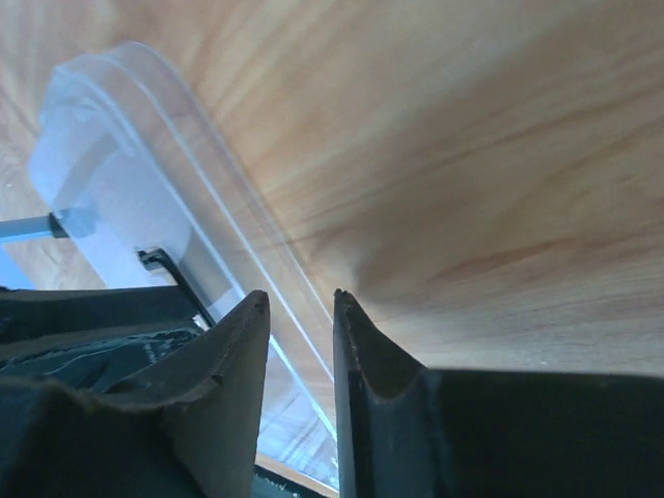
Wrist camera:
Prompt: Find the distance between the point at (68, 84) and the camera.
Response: Depth: 197 mm.

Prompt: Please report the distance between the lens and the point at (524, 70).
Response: 80 mm, roughly.

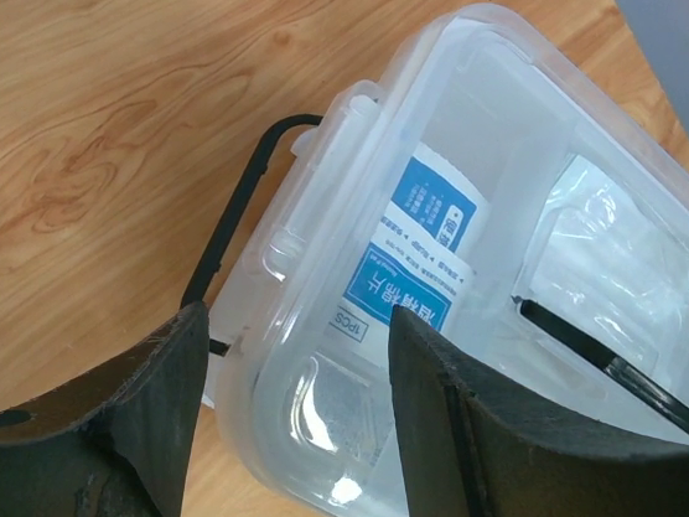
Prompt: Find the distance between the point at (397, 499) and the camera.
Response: Depth: 156 mm.

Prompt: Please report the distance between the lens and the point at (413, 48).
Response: 172 mm, roughly.

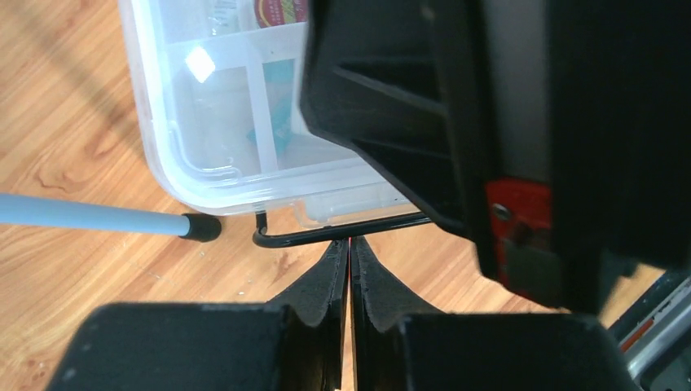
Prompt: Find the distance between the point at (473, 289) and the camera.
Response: Depth: 260 mm.

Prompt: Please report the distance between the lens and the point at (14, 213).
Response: 153 mm, roughly.

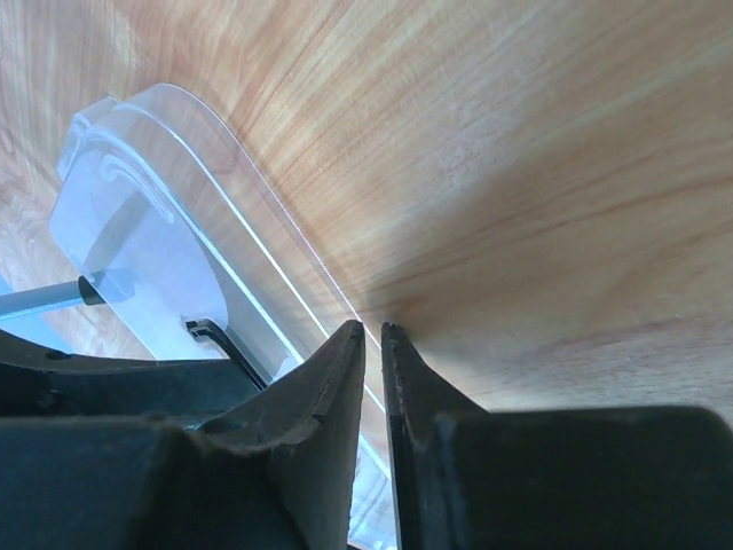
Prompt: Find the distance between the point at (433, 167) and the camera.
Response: Depth: 100 mm.

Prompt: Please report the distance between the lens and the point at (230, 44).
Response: 116 mm, roughly.

